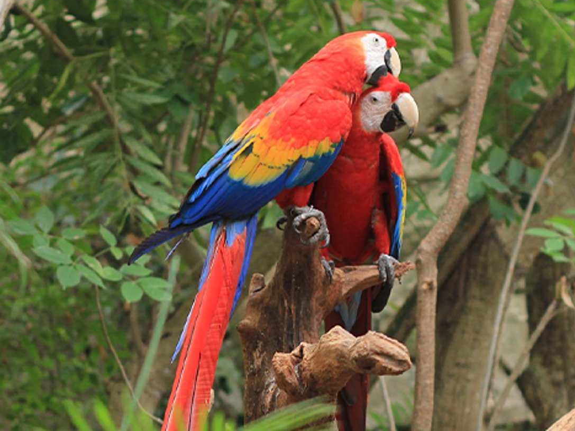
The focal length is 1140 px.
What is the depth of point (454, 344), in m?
2.98
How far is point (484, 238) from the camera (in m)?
3.01
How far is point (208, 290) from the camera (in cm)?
176.2
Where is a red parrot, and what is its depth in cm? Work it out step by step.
Pixel: (366, 216)
Endpoints: (345, 430), (382, 78)
Span in pixels = sqrt((382 - 345)^2 + (430 - 78)^2) = 354 px
Physical span: about 63.8 cm
Distance = focal length * physical span / span in pixels = 1140 * 63.8 / 354 = 205.5 cm
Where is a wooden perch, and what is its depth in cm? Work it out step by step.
Pixel: (299, 330)
Endpoints: (284, 405), (319, 222)
Span in pixels = sqrt((319 - 284)^2 + (405 - 222)^2) = 186 px
Physical span: about 30.3 cm
Distance = focal length * physical span / span in pixels = 1140 * 30.3 / 186 = 185.7 cm
